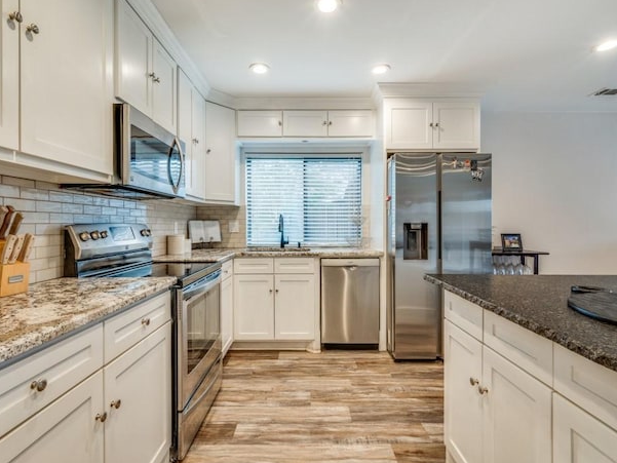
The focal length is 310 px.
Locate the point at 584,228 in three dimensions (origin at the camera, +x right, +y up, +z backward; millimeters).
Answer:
(3098, 37, -3555)

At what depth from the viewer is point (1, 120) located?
95 centimetres

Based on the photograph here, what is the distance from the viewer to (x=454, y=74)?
266 cm

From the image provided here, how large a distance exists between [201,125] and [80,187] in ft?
4.71

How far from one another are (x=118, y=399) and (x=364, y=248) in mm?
2727

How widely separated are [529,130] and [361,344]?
3018 millimetres

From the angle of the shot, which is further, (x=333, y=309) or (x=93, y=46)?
(x=333, y=309)

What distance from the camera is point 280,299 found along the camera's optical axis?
2.99m

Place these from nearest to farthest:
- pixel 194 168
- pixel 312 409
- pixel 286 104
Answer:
pixel 312 409 < pixel 194 168 < pixel 286 104

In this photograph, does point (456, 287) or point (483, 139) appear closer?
point (456, 287)

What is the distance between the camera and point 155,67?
193 centimetres

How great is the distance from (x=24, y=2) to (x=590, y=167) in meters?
4.85

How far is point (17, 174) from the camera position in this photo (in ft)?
4.29

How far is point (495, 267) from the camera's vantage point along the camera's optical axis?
3299mm

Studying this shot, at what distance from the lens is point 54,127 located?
1.15 m

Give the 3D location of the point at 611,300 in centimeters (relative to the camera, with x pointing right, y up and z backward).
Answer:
(101, -23, -106)

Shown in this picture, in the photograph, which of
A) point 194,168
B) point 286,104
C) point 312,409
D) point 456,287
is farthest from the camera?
point 286,104

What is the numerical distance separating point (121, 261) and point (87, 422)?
3.64 feet

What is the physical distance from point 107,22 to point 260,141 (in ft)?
6.02

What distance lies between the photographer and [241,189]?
11.6 feet

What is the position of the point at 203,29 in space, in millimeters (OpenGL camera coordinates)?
(-689, 1330, -2026)

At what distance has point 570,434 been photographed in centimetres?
81

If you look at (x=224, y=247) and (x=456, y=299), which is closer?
(x=456, y=299)
